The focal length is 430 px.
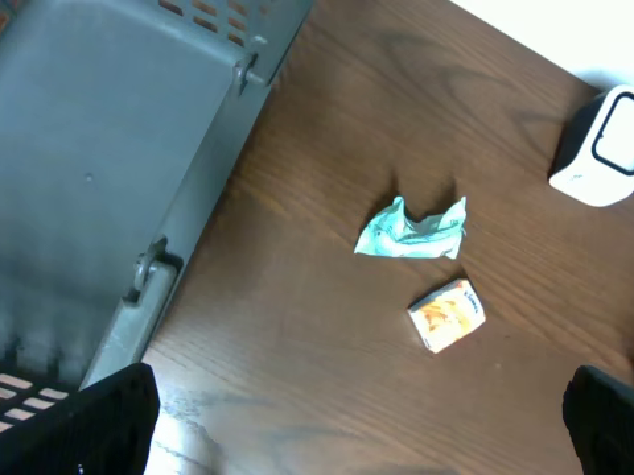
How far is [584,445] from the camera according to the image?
84 mm

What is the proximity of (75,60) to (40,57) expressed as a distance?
1.30 inches

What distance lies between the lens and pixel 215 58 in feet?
1.630

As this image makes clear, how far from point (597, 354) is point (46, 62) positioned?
0.724 meters

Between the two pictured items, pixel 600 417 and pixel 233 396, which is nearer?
pixel 600 417

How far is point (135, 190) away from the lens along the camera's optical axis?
46.6cm

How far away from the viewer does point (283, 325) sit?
1.547 ft

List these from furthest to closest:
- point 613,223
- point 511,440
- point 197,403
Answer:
1. point 613,223
2. point 511,440
3. point 197,403

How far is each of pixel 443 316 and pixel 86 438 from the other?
432mm

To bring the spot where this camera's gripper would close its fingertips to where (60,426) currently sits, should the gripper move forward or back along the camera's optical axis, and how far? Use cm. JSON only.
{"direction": "back", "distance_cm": 2.2}

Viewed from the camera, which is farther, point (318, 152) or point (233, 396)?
point (318, 152)

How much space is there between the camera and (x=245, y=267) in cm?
47.4

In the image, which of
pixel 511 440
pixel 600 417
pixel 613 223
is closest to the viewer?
pixel 600 417

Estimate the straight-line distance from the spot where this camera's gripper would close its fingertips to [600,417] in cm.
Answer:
5.0

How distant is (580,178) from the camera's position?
1.641 ft

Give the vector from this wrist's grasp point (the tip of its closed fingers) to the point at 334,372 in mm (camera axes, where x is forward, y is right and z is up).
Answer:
(377, 12, -115)

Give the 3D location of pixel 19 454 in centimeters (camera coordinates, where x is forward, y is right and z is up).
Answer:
(6.6, -4.3, -3.1)

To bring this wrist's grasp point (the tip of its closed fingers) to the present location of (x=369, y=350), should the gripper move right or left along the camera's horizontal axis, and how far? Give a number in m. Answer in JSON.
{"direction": "right", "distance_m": 0.051}

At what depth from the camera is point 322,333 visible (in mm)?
476

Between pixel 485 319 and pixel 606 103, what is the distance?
0.965ft

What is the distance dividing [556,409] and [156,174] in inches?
21.34

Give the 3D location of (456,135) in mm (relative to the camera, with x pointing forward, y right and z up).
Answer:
(531, 178, 130)

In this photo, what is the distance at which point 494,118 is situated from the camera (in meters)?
0.543

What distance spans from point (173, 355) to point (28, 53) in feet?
1.139

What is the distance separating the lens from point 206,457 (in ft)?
1.458

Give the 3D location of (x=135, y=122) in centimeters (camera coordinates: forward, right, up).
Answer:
(47.6, -19.2, 12.3)
